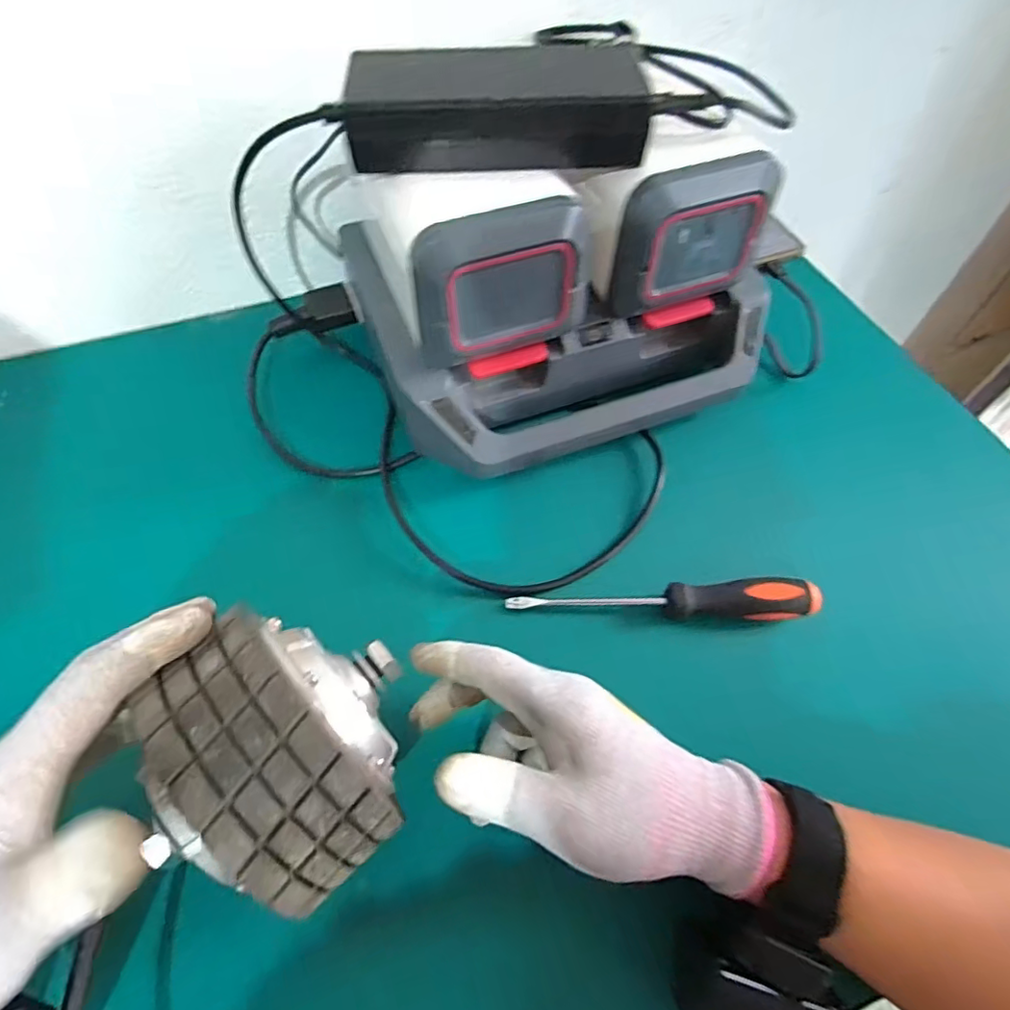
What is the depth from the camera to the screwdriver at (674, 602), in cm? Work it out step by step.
Edge pixels: (506, 600), (822, 600)
True span across the line of sight ≈ 19.8 cm
Apparent span = 822 − 506 = 316 px
Focal length ≈ 570 px
Depth = focal length × true span / apparent span = 570 × 19.8 / 316 = 35.7 cm
